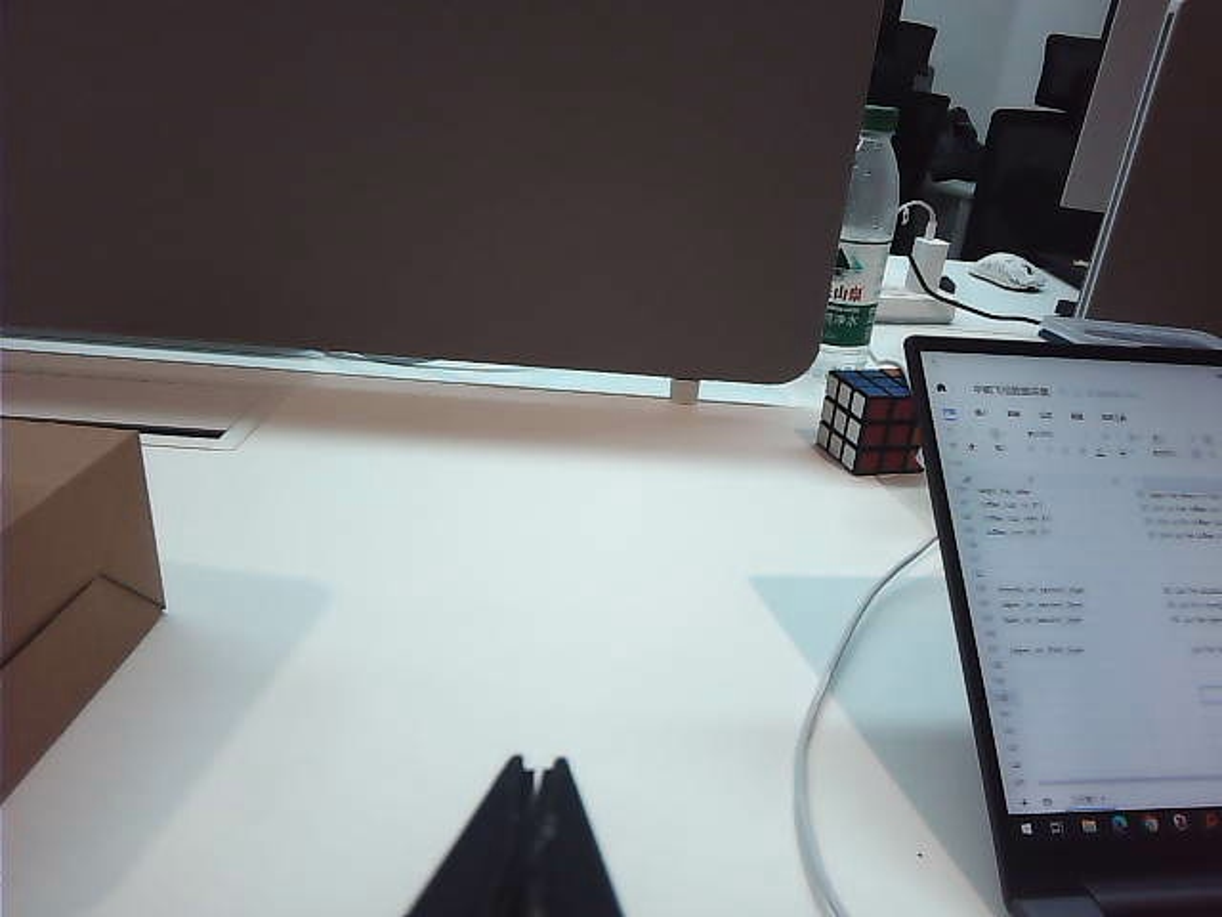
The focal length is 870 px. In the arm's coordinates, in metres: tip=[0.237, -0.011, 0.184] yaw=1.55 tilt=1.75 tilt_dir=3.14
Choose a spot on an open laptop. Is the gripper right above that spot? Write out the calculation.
Open laptop: pixel (1089, 612)
Where the gripper would land: below the picture
Gap right in the picture ≈ 0.179 m
Gap up in the picture ≈ 0.195 m
Picture right, in the arm's axes = (cos(yaw), sin(yaw)) = (cos(1.55), sin(1.55)) = (0.021, 1.000)
Picture up, in the arm's axes = (-sin(yaw), cos(yaw)) = (-1.000, 0.021)
Move = gap right · picture right + gap up · picture up = 0.179 · (0.021, 1.000) + 0.195 · (-1.000, 0.021) = (-0.191, 0.183) m
Target = tip + move = (0.237, -0.011) + (-0.191, 0.183) = (0.046, 0.172) m
Length of the move = √((-0.191)² + 0.183²) = 0.265 m
Lined up (within 0.02 m)? 0.265 ≥ 0.02, so no
